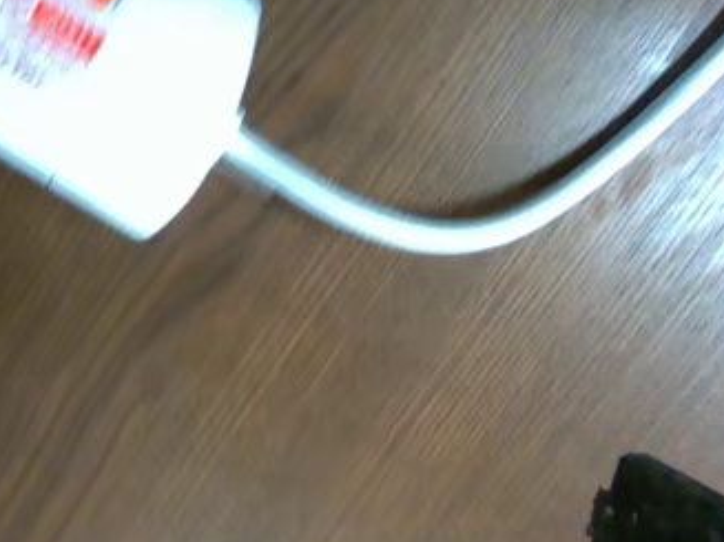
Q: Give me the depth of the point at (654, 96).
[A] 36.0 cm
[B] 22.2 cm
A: B
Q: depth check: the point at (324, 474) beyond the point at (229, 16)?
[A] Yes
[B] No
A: A
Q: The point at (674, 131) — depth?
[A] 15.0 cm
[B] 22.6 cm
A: B
